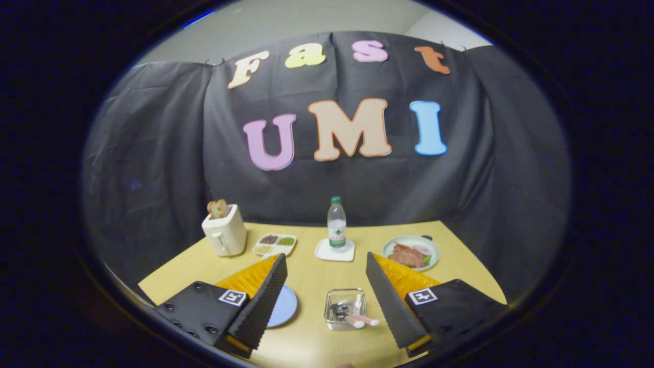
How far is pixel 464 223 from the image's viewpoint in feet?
2.086

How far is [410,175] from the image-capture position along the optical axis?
0.695 meters

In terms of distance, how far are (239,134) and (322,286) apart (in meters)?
0.877

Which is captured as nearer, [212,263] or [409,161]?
[212,263]

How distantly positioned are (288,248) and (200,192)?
2.384 ft

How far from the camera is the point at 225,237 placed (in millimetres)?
499

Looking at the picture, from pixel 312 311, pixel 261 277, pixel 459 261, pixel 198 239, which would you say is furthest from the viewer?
pixel 198 239

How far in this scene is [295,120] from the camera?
0.701 m

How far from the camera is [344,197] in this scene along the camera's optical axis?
782 millimetres

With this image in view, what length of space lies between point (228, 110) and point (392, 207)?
1075 millimetres

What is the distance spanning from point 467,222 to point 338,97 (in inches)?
36.91

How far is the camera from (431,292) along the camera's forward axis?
63mm

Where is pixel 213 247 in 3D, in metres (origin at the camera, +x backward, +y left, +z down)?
(-0.497, 0.457, 0.254)

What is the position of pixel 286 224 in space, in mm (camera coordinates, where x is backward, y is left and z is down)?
(-869, 240, 207)

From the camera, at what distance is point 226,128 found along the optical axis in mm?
748

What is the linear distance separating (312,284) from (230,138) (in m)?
0.886

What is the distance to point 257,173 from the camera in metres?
0.801

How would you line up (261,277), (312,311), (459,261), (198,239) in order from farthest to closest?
(198,239) → (459,261) → (312,311) → (261,277)

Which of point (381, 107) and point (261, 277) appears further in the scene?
point (381, 107)

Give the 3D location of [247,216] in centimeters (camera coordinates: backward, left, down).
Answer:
(-88.9, 48.9, 17.3)

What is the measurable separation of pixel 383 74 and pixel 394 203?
0.723 m

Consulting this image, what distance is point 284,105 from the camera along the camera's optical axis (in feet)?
2.241

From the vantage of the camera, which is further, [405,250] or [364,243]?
[364,243]
